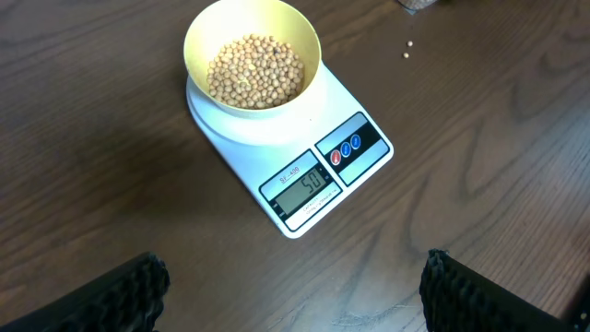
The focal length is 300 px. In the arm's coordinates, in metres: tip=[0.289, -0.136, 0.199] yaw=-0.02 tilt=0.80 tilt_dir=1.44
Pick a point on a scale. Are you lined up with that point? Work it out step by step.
Scale: pixel (304, 175)
Going straight down, the gripper lands at: (271, 271)
Offset right in the picture ≈ 0.028 m
Offset up in the picture ≈ 0.090 m
Picture right, in the arm's axes = (cos(yaw), sin(yaw)) = (cos(-0.02), sin(-0.02)) = (1.000, -0.020)
Picture up, in the arm's axes = (-sin(yaw), cos(yaw)) = (0.020, 1.000)
Move = offset right × picture right + offset up × picture up = 0.028 × (1.000, -0.020) + 0.090 × (0.020, 1.000) = (0.030, 0.089) m
Target = tip + move = (0.289, -0.136) + (0.030, 0.089) = (0.319, -0.047) m
Length of the move = √(0.030² + 0.089²) = 0.094 m
Lined up (within 0.02 m)? 0.094 ≥ 0.02, so no
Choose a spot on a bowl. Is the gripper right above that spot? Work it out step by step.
Bowl: pixel (253, 64)
Going straight down, the gripper lands at: (271, 271)
Offset right in the picture ≈ -0.028 m
Offset up in the picture ≈ 0.191 m
Picture right, in the arm's axes = (cos(yaw), sin(yaw)) = (cos(-0.02), sin(-0.02)) = (1.000, -0.020)
Picture up, in the arm's axes = (-sin(yaw), cos(yaw)) = (0.020, 1.000)
Move = offset right × picture right + offset up × picture up = -0.028 × (1.000, -0.020) + 0.191 × (0.020, 1.000) = (-0.024, 0.192) m
Target = tip + move = (0.289, -0.136) + (-0.024, 0.192) = (0.265, 0.056) m
Length of the move = √((-0.024)² + 0.192²) = 0.193 m
Lined up (within 0.02 m)? 0.193 ≥ 0.02, so no
